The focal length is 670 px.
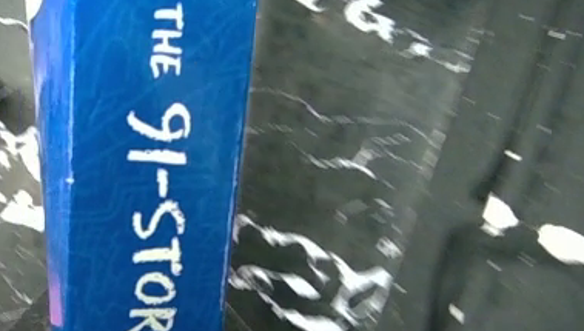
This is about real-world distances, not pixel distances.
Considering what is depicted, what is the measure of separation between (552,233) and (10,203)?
0.848 ft

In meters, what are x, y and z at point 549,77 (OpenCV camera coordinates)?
(0.107, -0.037, 0.317)

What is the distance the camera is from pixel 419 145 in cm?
31.7

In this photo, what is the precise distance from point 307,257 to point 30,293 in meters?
0.14

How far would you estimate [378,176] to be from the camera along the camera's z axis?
317 millimetres

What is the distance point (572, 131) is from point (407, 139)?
0.216 ft

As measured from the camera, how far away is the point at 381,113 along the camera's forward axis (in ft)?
1.05

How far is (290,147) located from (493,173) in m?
0.09

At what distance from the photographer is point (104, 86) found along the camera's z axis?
7.4 cm

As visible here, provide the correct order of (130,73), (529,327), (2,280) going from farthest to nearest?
1. (2,280)
2. (529,327)
3. (130,73)

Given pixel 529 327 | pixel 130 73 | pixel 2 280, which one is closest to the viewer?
pixel 130 73

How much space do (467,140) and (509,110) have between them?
0.02 m

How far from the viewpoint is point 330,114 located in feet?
1.06

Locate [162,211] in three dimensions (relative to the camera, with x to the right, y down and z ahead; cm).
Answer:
(-1.6, 0.6, 8.2)

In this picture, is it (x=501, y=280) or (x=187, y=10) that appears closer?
(x=187, y=10)

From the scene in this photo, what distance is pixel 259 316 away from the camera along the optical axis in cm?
31.5

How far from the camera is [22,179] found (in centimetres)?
33.6

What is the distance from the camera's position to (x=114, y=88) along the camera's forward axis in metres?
0.07

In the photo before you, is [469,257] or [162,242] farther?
[469,257]

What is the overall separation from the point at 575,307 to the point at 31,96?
0.28 metres

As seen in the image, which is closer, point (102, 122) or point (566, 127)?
point (102, 122)

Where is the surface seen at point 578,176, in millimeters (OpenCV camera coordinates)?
(117, 6, 310)

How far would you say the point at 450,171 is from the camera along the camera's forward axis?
0.32m
